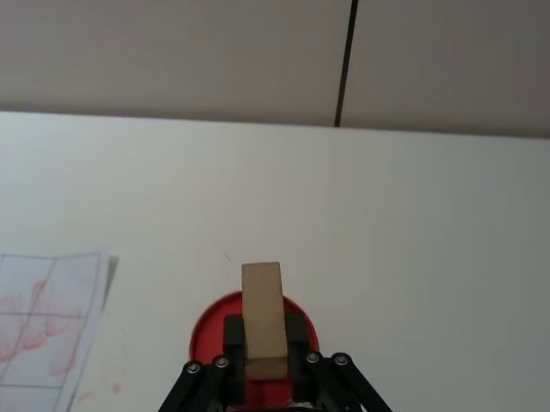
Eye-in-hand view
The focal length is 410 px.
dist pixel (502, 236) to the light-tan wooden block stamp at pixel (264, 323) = 17.9 cm.
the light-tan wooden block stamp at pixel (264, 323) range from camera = 16.4 cm.
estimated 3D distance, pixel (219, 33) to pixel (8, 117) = 19.5 cm.
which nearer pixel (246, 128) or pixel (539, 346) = Pixel (539, 346).
